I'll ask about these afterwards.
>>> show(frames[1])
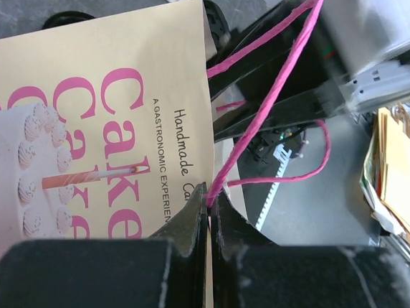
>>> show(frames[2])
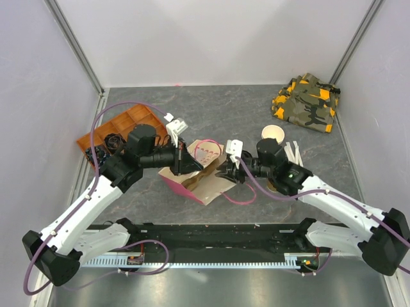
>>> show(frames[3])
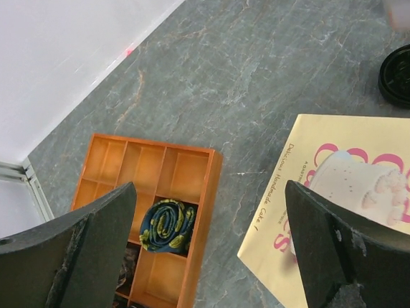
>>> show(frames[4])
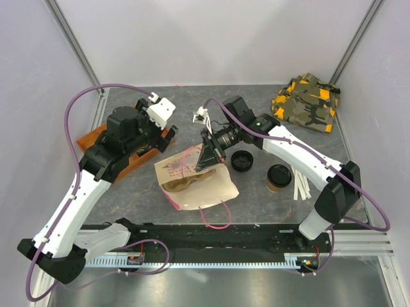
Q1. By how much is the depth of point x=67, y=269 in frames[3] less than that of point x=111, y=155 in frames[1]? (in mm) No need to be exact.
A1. 88

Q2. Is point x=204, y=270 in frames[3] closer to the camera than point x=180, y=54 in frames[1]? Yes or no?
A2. no

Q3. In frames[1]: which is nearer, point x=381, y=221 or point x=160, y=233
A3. point x=160, y=233

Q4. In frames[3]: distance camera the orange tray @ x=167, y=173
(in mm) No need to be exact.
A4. 500

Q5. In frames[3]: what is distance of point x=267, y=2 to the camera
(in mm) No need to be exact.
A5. 540

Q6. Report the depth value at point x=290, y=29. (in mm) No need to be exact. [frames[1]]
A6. 152

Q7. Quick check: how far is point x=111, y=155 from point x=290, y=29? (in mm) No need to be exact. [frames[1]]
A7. 125

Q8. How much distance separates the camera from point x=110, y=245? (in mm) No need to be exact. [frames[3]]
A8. 114

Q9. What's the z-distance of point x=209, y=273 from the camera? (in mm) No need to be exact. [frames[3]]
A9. 456

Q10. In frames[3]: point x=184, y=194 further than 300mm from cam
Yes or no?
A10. yes

